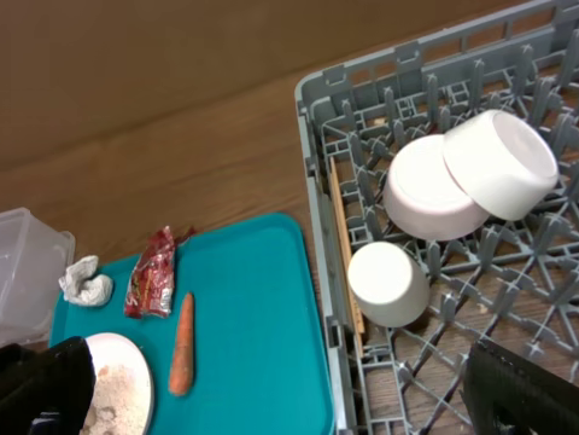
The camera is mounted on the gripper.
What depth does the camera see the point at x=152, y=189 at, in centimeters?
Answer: Somewhere near 67.7 centimeters.
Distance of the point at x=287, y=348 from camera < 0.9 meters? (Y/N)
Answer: Y
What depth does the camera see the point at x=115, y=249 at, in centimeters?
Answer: Somewhere near 63.9 centimeters.
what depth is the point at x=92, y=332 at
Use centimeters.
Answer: That's 57.2 centimeters.
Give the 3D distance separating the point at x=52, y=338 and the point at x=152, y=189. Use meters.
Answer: Roughly 0.280 meters in a straight line.
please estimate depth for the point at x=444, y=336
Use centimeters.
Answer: About 41.9 centimeters.
